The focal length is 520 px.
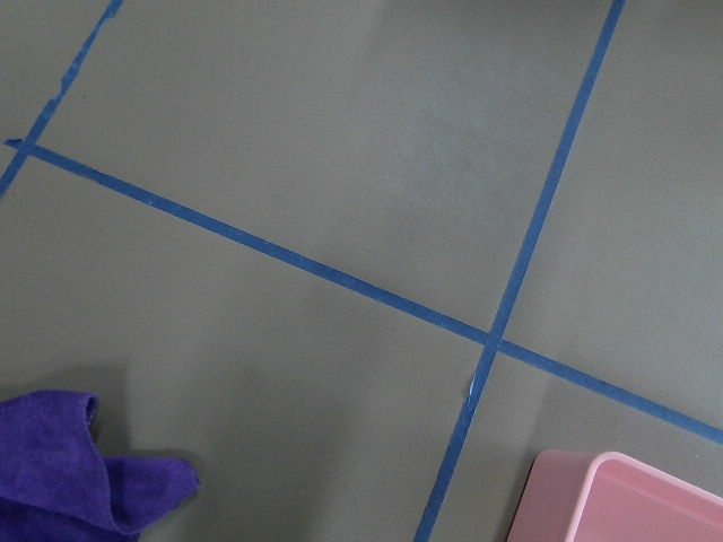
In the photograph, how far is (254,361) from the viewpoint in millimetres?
392

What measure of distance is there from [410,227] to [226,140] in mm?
166

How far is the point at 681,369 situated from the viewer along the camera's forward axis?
1.319 ft

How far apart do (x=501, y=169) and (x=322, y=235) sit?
15.7 cm

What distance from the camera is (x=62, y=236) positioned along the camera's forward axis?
406mm

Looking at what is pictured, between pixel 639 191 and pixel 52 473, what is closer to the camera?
pixel 52 473

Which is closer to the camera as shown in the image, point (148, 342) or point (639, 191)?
point (148, 342)

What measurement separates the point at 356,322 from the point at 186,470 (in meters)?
0.158

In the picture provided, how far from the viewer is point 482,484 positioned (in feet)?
1.244

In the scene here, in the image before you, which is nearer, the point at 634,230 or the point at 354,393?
the point at 354,393

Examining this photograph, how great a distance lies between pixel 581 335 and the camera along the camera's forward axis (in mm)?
405

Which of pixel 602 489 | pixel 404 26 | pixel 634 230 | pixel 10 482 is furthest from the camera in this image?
pixel 404 26

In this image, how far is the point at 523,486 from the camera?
1.246ft

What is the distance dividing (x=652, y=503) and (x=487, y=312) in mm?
179

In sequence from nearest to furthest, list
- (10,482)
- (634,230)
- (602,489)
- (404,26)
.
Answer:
(10,482), (602,489), (634,230), (404,26)

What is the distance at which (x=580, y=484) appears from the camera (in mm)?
287

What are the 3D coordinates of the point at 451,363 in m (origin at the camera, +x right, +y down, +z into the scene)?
(0.067, 0.071, 0.397)

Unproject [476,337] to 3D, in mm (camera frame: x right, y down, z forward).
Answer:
(87, 52, 402)

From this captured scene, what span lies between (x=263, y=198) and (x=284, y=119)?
0.070 meters

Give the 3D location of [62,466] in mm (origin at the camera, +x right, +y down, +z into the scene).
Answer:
(-197, 130, 342)

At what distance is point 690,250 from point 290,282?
32.3cm

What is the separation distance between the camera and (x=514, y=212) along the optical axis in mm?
424

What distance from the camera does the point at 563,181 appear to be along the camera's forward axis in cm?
43.1
